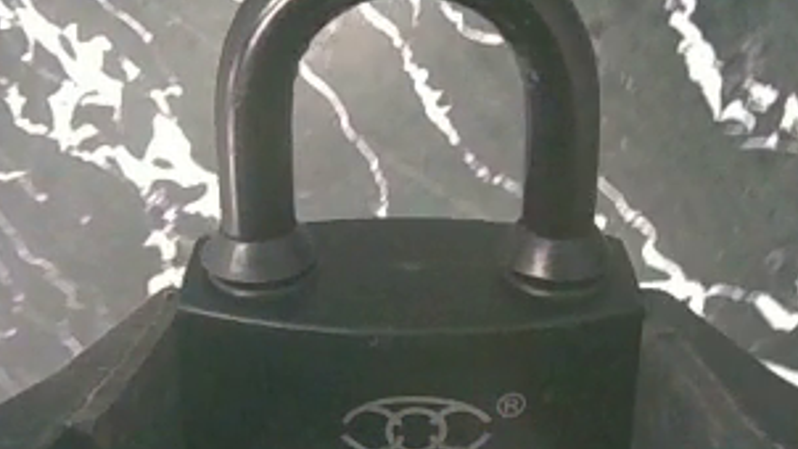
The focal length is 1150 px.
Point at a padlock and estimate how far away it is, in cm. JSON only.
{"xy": [410, 347], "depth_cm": 12.4}
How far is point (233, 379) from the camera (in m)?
0.129
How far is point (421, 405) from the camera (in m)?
0.127
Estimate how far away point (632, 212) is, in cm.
26.8
